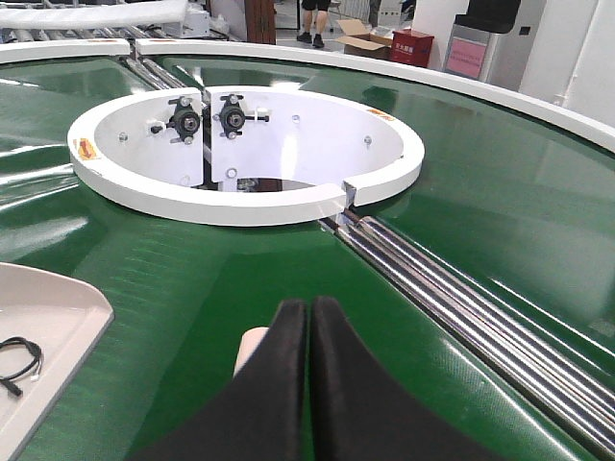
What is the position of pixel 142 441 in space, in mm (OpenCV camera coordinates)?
(-128, 176, 372)

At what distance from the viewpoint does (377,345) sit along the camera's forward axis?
487 mm

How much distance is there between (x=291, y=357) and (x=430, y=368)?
16.39 inches

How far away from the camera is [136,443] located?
370mm

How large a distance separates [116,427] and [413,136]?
743 mm

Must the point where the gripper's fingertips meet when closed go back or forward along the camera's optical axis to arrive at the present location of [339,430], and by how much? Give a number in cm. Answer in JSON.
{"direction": "back", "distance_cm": 5.4}

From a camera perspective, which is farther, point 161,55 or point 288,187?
point 161,55

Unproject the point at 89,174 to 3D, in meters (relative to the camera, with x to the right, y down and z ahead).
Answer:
(-0.312, -0.058, 0.687)

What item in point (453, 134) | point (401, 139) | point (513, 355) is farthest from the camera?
point (453, 134)

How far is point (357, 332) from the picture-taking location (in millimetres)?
499

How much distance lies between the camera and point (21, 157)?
782 mm

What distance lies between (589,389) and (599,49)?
3.390 m

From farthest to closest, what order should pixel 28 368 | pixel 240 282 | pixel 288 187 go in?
pixel 288 187
pixel 240 282
pixel 28 368

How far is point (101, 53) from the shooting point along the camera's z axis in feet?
4.635

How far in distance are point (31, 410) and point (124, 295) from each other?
153 millimetres

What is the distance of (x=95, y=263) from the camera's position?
558 millimetres

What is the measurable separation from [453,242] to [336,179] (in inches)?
19.93

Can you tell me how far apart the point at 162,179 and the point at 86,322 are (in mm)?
614

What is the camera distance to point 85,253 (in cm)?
57.2

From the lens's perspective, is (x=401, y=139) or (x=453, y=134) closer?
(x=401, y=139)

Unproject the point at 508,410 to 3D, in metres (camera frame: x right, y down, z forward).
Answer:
(0.181, 0.177, 0.432)

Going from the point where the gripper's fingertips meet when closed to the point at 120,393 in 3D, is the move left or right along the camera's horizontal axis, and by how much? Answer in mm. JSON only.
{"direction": "left", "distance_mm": 159}

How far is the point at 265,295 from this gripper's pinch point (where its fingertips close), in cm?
42.4

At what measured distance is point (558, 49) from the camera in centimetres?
335.9

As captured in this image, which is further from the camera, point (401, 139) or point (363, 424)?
point (401, 139)

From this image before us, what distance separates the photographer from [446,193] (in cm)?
82.9

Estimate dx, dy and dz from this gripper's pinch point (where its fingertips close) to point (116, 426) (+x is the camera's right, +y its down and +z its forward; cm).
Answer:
(-15.1, 13.8, 26.0)
